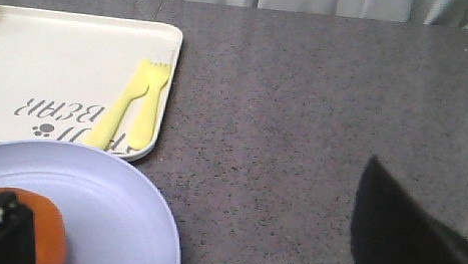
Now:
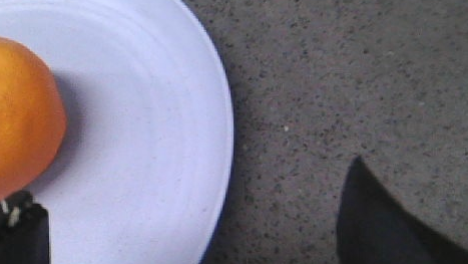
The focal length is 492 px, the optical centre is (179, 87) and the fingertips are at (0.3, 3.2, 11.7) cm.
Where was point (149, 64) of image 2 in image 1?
[126, 226]
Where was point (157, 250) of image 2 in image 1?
out of view
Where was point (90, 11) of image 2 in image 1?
[89, 188]
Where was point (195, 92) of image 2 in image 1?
[156, 248]
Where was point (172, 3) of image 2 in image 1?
[147, 186]
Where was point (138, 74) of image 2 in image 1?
[118, 233]
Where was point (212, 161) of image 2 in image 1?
out of view
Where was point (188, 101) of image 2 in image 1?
[151, 254]
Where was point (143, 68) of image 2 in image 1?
[122, 229]
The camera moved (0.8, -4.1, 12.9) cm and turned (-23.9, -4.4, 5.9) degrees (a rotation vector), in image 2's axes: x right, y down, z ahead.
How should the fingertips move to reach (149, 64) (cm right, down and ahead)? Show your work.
Match in image 1: (126, 226)
Lens distortion: small
With the camera's turn undone = (126, 226) rotated by (23.9, 4.4, -5.9) degrees = (169, 19)
Shift in y = 19 - 64 = -45 px
Pixels from centre = 19 - 87 = -68 px
Depth = (focal length * move down - pixels from centre * move ahead) / shift = (492 * (-4.1) - (-68) * 12.9) / (-45) = (-2017.2 - (-877.2)) / (-45) = -1140 / (-45) = 25.3 cm
Right of the camera = (x - centre x) * depth / focal length = (149 - 179) * 25.3 / 492 = -1.5 cm
Down from the camera = (y - centre y) * depth / focal length = (64 - 87) * 25.3 / 492 = -1.2 cm
Offset = (right, down, depth) - fingertips = (-1.5, -1.2, 25.3) - (0.3, 3.2, 11.7) = (-1.8, -4.4, 13.6) cm
Between the fingers? no
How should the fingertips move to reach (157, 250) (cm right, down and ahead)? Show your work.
Match in image 1: out of view, so can't triangulate
Estimated depth ~ 19.9 cm
Right of the camera = (x - centre x) * depth / focal length = (157 - 179) * 19.9 / 492 = -0.9 cm
Down from the camera = (y - centre y) * depth / focal length = (250 - 87) * 19.9 / 492 = 6.6 cm
Offset = (right, down, depth) - fingertips = (-0.9, 6.6, 19.9) - (0.3, 3.2, 11.7) = (-1.2, 3.4, 8.2) cm
Between the fingers? no
